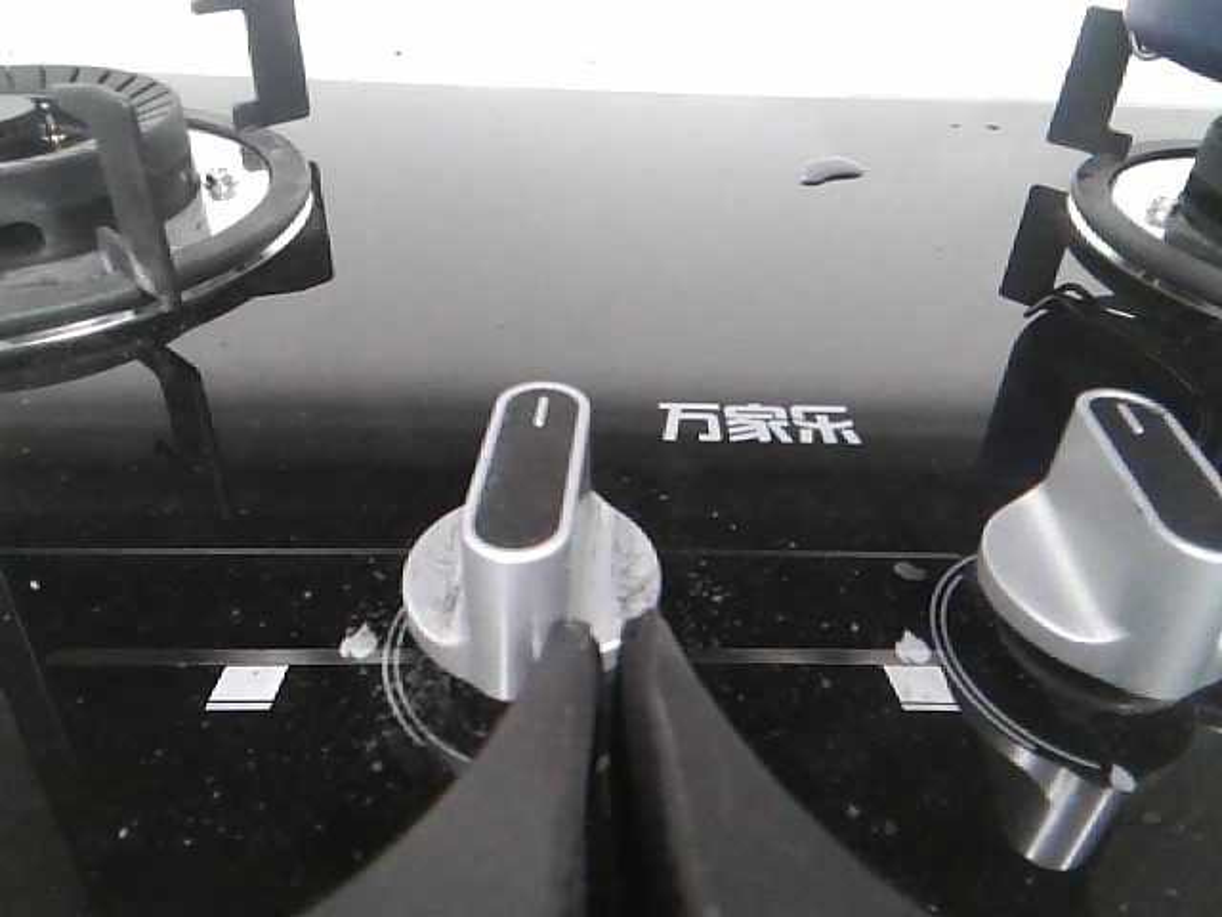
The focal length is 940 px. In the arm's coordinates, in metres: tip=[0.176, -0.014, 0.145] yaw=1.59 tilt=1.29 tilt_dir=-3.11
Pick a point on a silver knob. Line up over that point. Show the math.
Silver knob: at (527, 545)
Going straight down, the gripper lands at: (602, 856)
Error right in the picture ~ -0.012 m
Error up in the picture ~ 0.021 m
Picture right, in the arm's axes = (cos(yaw), sin(yaw)) = (cos(1.59), sin(1.59)) = (-0.019, 1.000)
Picture up, in the arm's axes = (-sin(yaw), cos(yaw)) = (-1.000, -0.019)
Move = error right * picture right + error up * picture up = -0.012 * (-0.019, 1.000) + 0.021 * (-1.000, -0.019) = (-0.021, -0.012) m
New position = tip + move = (0.176, -0.014) + (-0.021, -0.012) = (0.155, -0.026) m
Length of the move = sqrt((-0.021)**2 + (-0.012)**2) = 0.024 m
Lined up before moving (within 0.02 m)? 0.024 >= 0.02, so no
